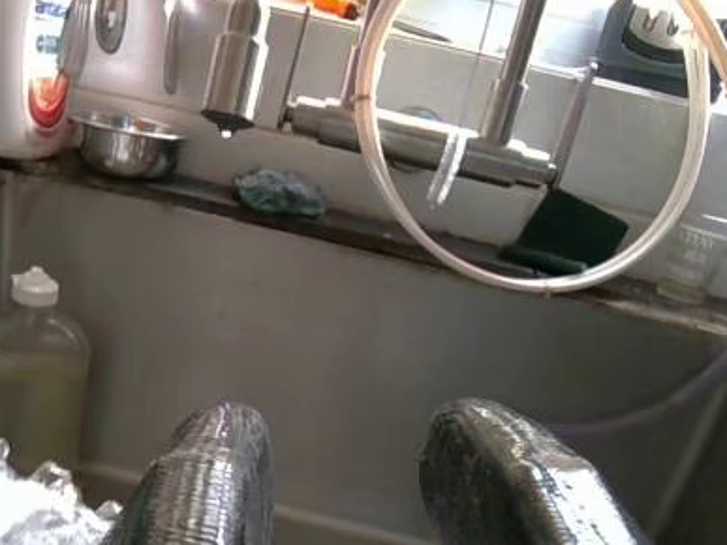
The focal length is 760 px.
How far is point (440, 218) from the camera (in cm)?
54.8
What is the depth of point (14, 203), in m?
0.525
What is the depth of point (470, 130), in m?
0.508
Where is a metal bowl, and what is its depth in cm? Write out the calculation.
Position in the image: (123, 145)
Edge pixels: (83, 137), (175, 157)
Apparent size = √((175 - 83)² + (157 - 137)²) = 94 px
Actual size ≈ 6.4 cm
Depth = focal length × actual size / apparent size = 760 × 6.4 / 94 = 51.7 cm
